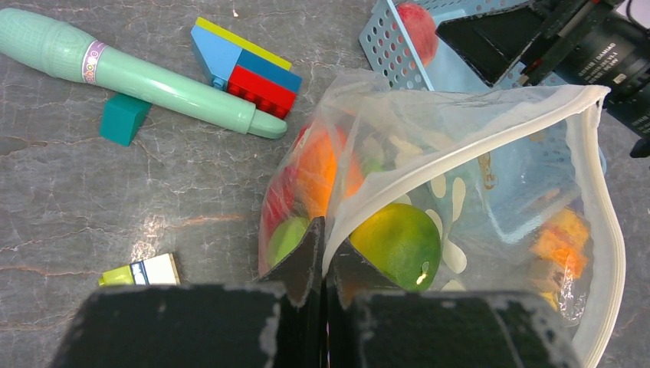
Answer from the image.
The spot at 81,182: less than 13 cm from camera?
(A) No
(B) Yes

A

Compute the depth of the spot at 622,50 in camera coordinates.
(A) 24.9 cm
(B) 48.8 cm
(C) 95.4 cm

A

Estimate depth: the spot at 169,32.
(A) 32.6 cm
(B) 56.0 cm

A

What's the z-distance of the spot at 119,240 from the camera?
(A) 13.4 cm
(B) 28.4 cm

B

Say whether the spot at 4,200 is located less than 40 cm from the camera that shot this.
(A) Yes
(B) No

A

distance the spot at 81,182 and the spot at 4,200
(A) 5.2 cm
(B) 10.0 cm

A

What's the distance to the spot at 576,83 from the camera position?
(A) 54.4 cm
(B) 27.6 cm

B

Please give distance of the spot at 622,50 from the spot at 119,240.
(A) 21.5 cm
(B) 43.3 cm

B

